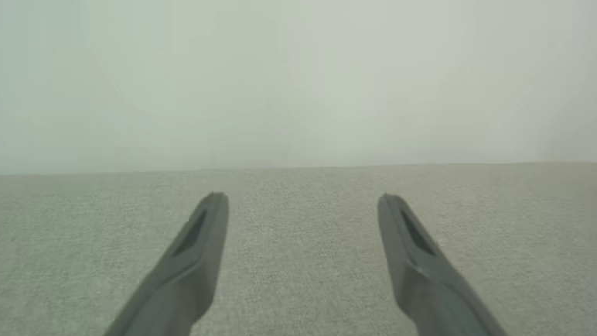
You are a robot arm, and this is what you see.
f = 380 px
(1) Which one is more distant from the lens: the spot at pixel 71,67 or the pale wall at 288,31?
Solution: The pale wall at 288,31 is further.
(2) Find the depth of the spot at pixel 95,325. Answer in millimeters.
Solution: Roughly 163 millimeters from the viewpoint.
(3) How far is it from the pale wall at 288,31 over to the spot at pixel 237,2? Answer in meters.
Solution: Approximately 0.073 meters.
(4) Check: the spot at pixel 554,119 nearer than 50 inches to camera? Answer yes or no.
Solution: yes
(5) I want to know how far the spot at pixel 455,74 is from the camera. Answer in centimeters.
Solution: Roughly 59.1 centimeters from the viewpoint.
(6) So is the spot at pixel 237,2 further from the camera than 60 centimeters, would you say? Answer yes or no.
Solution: no
